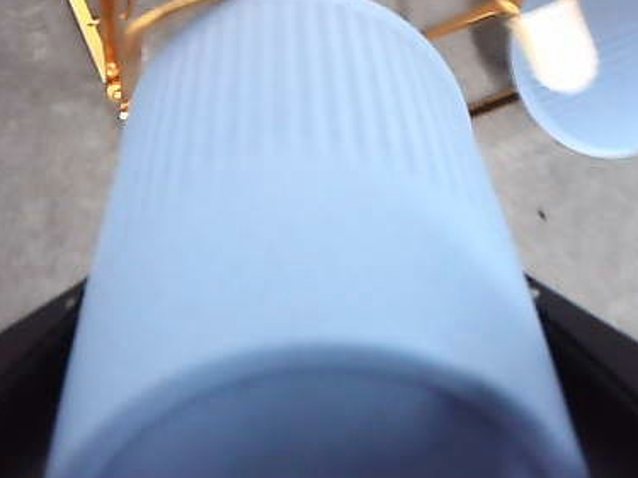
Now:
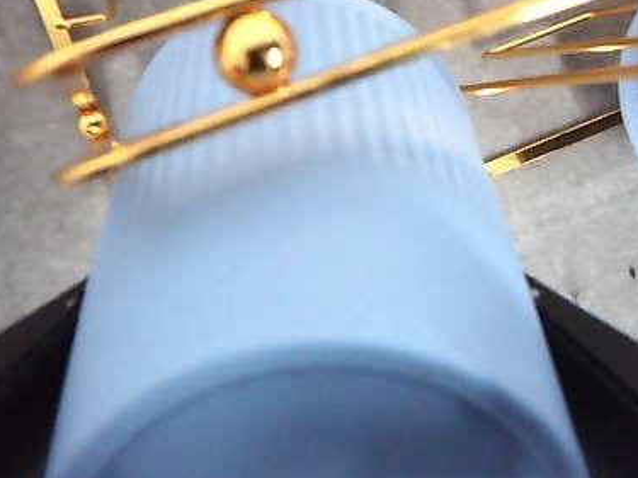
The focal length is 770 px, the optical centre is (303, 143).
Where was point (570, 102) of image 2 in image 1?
[486, 82]
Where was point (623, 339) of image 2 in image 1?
on the gripper
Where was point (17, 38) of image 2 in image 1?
[58, 33]
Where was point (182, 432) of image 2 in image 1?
moved
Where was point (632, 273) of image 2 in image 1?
[541, 215]
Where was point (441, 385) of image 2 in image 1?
moved
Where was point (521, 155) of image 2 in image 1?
hidden
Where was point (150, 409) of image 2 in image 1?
moved
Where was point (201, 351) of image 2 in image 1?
moved
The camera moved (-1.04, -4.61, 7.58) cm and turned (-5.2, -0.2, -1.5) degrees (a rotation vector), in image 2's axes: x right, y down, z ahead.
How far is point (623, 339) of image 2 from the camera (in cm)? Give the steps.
Match in image 1: it moves with the camera, so can't triangulate
Depth by eye ≈ 10.4 cm
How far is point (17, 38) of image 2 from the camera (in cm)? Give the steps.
Match in image 1: (58, 33)
Lens distortion: small
With the camera's turn undone = (58, 33) rotated by (5.2, 0.2, 1.5) degrees = (61, -46)
Disparity in y = -46 - 38 = -84 px
Pixels from centre = -46 - 143 = -189 px
Depth = (focal length · move down - pixels from centre · move ahead) / disparity = (770 · (-4.61) - (-189) · 7.58) / (-84) = (-3549.7 - (-1432.62)) / (-84) = -2117.08 / (-84) = 25.2 cm
